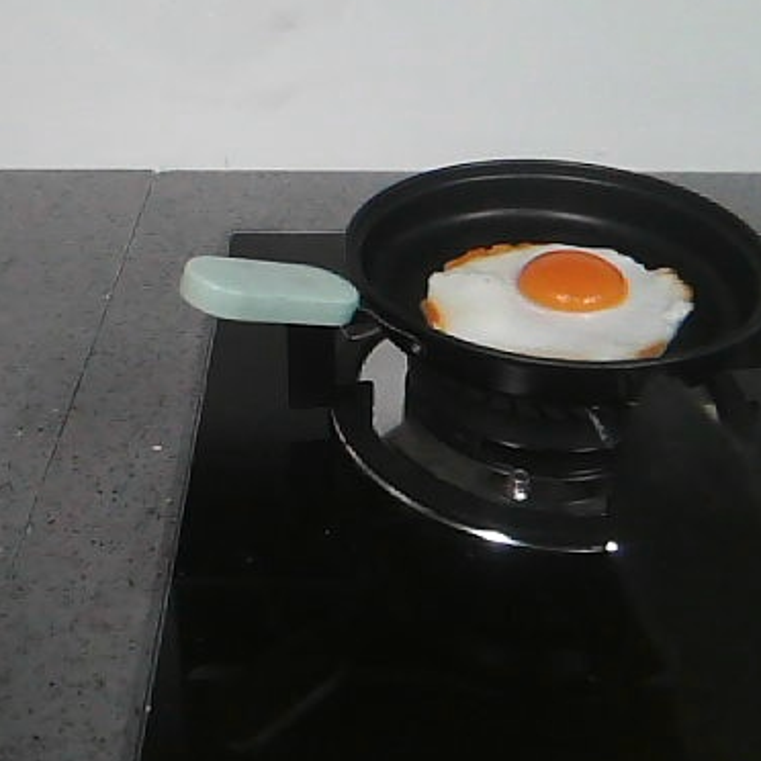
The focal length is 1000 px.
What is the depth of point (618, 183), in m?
0.462
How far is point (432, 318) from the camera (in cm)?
39.0
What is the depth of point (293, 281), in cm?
34.1
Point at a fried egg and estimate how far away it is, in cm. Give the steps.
Location: (532, 299)
Edges: (428, 288), (688, 314)
Size in pixels = √((688 - 428)² + (314 - 288)²) = 261 px
Real size ≈ 10.1 cm
Depth = focal length × real size / size in pixels = 1000 × 10.1 / 261 = 38.7 cm
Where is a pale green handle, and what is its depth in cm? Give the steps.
Location: (238, 289)
Edges: (180, 284), (358, 300)
Size in pixels = √((358 - 180)² + (300 - 284)²) = 179 px
Real size ≈ 6.2 cm
Depth = focal length × real size / size in pixels = 1000 × 6.2 / 179 = 34.6 cm
